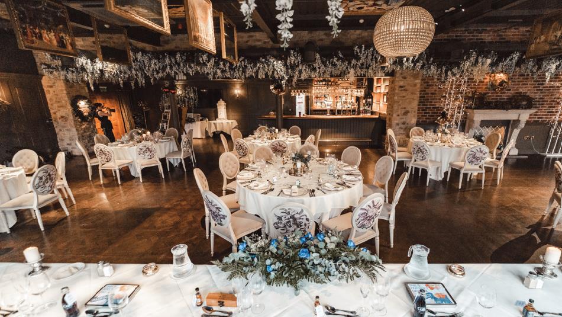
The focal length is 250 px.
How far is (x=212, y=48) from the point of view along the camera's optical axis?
11.0ft

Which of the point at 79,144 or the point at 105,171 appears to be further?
the point at 105,171

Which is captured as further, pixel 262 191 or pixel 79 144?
pixel 79 144

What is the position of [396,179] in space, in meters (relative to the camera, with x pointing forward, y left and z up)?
(5.85, -2.73, -0.50)

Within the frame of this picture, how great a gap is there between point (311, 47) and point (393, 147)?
335cm

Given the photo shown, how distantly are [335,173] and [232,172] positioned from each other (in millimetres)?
1901

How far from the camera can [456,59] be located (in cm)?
632

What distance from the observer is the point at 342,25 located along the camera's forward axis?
7027 millimetres

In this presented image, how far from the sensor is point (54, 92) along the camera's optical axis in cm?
852

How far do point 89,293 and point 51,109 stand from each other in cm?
1000

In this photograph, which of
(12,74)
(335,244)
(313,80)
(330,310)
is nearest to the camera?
(330,310)

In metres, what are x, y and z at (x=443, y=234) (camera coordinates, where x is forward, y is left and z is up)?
(3.59, -2.35, -1.10)

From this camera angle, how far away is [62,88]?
8.50 m

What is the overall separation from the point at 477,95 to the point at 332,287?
8942 mm

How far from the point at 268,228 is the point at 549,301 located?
2.47 meters

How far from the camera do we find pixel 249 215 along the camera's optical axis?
3314mm

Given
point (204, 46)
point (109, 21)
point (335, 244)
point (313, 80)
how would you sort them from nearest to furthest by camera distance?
point (335, 244)
point (204, 46)
point (109, 21)
point (313, 80)

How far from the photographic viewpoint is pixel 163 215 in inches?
170

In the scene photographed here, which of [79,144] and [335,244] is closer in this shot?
[335,244]

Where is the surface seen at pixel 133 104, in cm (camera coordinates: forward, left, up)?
(1265, 752, 274)

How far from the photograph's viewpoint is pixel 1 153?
6.79 metres

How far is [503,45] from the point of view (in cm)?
617

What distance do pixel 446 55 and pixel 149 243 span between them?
786 centimetres
